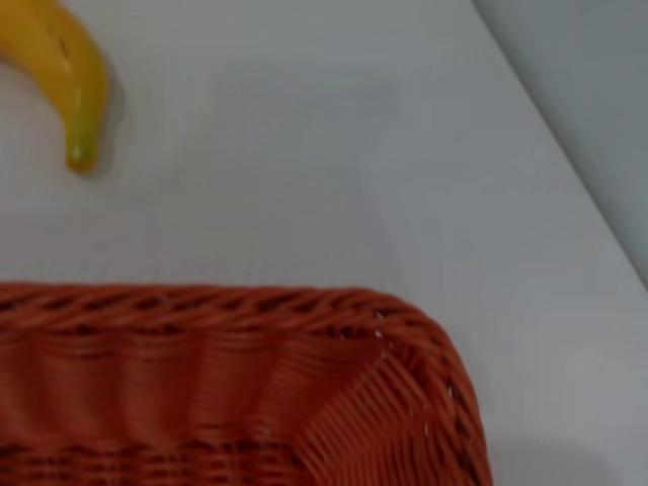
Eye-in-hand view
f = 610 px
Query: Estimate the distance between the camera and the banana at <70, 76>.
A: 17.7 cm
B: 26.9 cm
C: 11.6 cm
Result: B
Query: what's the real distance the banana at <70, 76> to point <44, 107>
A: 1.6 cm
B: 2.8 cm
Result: B
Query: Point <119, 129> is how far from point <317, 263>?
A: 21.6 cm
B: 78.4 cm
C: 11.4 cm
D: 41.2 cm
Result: C
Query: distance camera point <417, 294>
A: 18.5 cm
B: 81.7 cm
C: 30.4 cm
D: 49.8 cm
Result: C
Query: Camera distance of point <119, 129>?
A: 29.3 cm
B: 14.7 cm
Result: A
